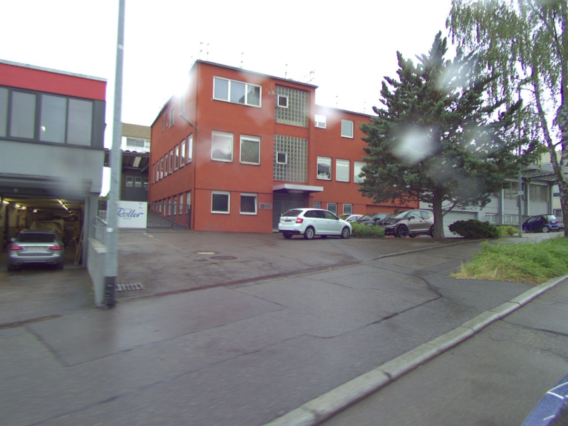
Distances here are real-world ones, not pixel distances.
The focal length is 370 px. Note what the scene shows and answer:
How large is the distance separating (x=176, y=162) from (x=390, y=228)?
14.7 meters

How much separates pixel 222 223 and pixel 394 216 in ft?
31.6

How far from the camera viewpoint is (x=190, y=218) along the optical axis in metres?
20.7

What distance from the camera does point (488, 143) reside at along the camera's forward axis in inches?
598

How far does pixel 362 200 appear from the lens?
29806 millimetres

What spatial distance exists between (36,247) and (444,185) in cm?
1626

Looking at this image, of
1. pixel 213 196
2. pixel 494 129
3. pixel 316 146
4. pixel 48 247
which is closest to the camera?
pixel 48 247

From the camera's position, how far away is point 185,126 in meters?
22.8

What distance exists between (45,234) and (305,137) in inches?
625

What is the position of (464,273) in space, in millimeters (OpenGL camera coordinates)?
(3724, -1216, -8037)

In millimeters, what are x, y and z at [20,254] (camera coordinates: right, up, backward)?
(-9025, -1364, -12229)

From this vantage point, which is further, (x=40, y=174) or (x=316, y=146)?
(x=316, y=146)

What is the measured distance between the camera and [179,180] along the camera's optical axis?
2371 cm

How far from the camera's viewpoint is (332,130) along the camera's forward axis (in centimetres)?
2861

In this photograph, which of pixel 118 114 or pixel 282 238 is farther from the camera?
pixel 282 238

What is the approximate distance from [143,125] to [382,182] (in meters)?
33.3

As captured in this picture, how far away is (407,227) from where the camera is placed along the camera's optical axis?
68.3 ft

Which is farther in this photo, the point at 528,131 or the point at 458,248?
the point at 528,131

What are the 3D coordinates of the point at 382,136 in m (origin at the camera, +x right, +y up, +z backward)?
(4.15, 3.13, -16.17)

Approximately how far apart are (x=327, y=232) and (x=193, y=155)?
8.41 m

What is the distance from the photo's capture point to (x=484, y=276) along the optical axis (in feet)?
25.7

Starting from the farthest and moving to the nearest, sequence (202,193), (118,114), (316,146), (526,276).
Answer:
(316,146) > (202,193) > (526,276) > (118,114)

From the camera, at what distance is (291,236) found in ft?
60.6
